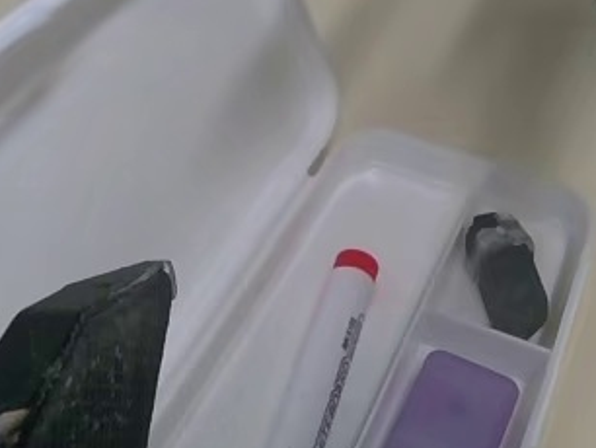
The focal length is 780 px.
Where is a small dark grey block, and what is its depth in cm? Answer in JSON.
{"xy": [507, 273], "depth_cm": 22.8}
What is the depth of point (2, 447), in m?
0.062
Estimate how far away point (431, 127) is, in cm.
28.9
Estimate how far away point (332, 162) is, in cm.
26.0
